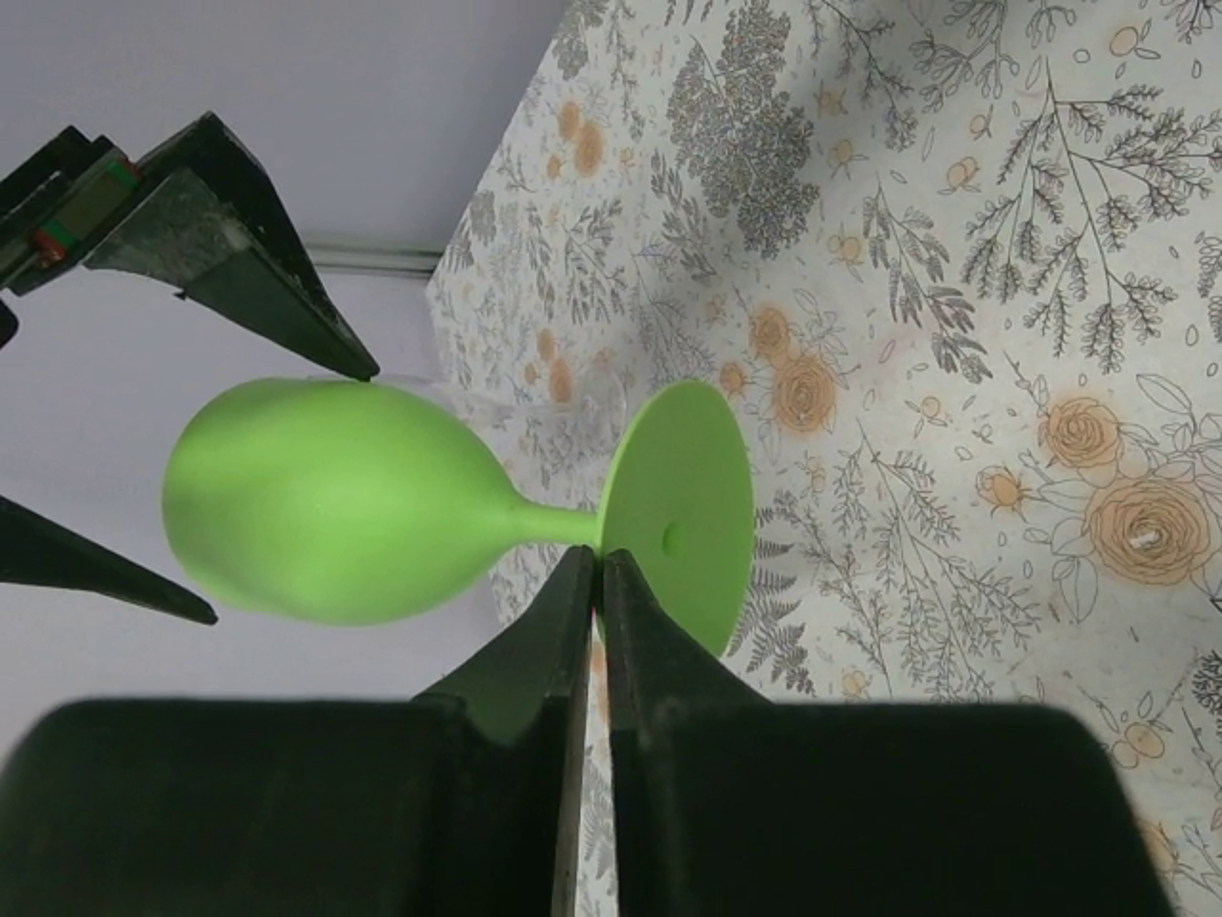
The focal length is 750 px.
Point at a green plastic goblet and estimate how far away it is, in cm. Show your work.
Pixel: (325, 501)
Opposite edges: (165, 478), (750, 520)
Size in the image = √((750 − 165)² + (520 − 478)²) = 587 px
Actual size ≈ 17.1 cm
Depth = focal length × actual size / size in the image = 750 × 17.1 / 587 = 21.8 cm
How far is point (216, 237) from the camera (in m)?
0.213
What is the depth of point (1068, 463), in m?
0.286
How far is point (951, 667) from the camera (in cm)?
33.5
